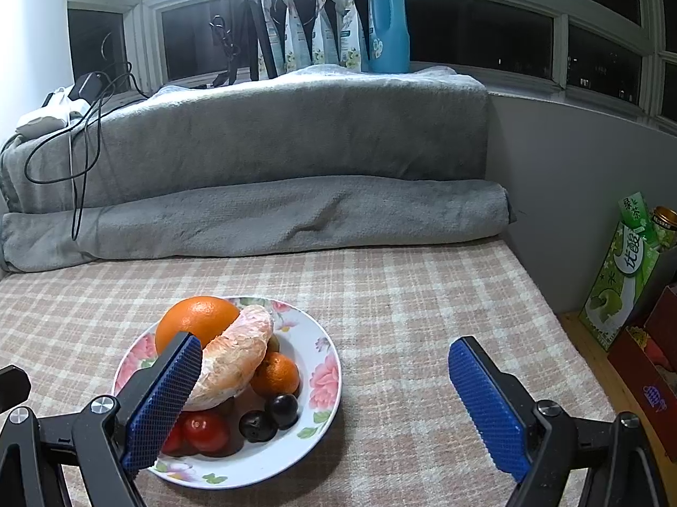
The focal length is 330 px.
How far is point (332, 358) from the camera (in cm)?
22.8
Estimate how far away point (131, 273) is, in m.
0.386
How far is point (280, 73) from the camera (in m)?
0.700
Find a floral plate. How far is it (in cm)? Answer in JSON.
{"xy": [304, 340], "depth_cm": 25.4}
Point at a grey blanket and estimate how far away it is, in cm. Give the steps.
Pixel: (300, 214)
Endpoints: (250, 183), (255, 254)
Apparent size = sqrt((255 - 250)^2 + (254 - 183)^2) = 71 px
Physical size ≈ 8.9 cm
Depth = focal length * physical size / apparent size = 330 * 8.9 / 71 = 41.4 cm
